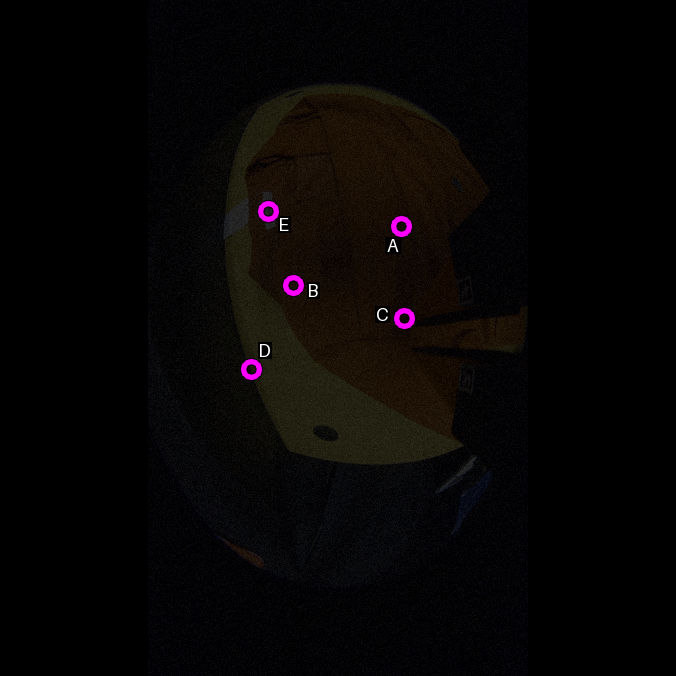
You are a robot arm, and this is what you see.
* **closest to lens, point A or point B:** Point A
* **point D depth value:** 28.0cm
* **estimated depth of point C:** 17.6cm
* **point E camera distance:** 15.6cm
